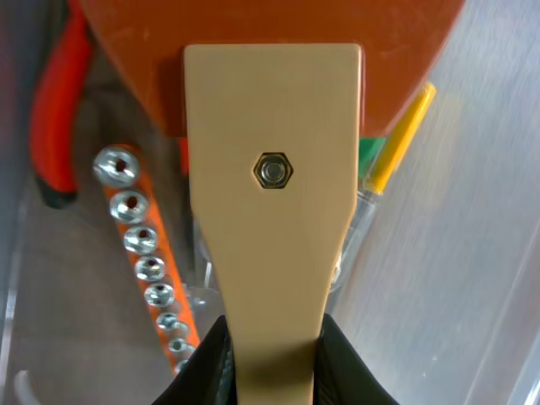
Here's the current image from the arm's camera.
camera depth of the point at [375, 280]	8.1 in
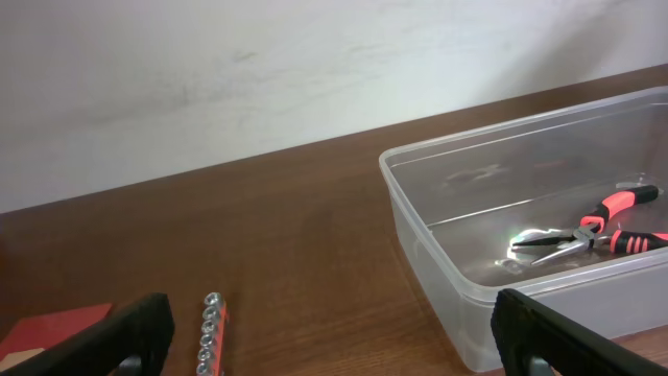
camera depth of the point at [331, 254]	14.4 in
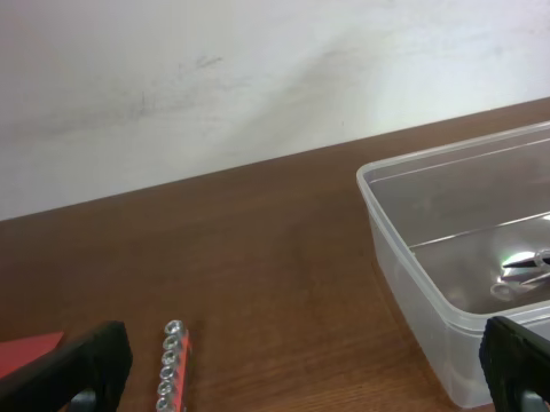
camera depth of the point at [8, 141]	23.0 in
